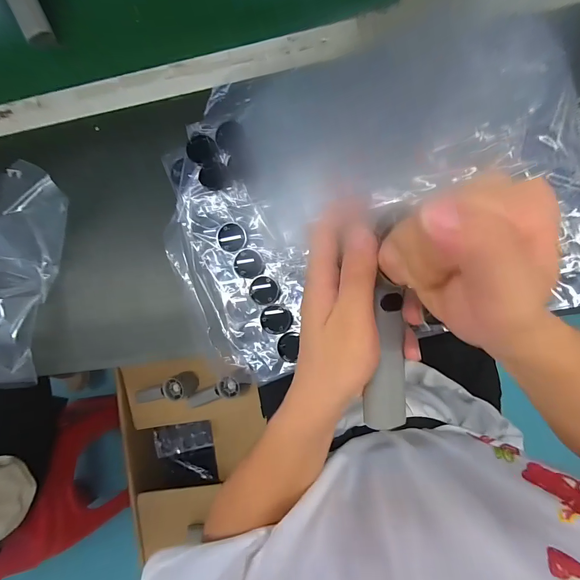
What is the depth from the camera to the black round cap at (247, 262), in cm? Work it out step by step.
Opposite edges: (233, 265), (264, 265)
Actual size across the line of sight ~ 3.1 cm
Size in the image = 264 - 233 = 31 px
Focal length ~ 330 px
Distance from the camera = focal length * actual size / size in the image = 330 * 3.1 / 31 = 33.0 cm
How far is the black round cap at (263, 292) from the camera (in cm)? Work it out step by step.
Opposite edges: (249, 291), (280, 291)
Actual size across the line of sight ~ 3.2 cm
Size in the image = 280 - 249 = 31 px
Distance from the camera = focal length * actual size / size in the image = 330 * 3.2 / 31 = 34.1 cm
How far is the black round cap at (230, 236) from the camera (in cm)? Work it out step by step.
Opposite edges: (231, 223), (231, 252)
Actual size across the line of sight ~ 2.9 cm
Size in the image = 252 - 223 = 29 px
Distance from the camera = focal length * actual size / size in the image = 330 * 2.9 / 29 = 33.0 cm
